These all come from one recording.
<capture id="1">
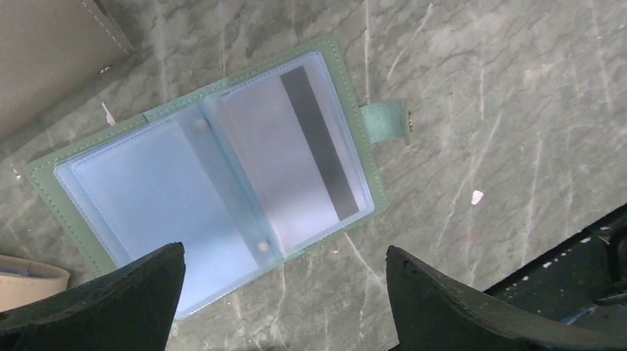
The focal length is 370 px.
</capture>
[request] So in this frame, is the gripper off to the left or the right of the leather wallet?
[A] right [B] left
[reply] A
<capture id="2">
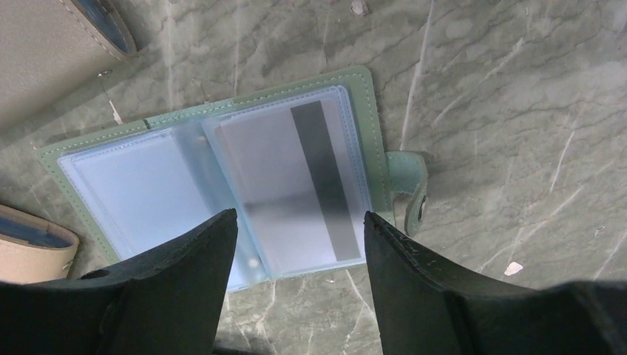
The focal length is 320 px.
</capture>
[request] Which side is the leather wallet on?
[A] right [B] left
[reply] B
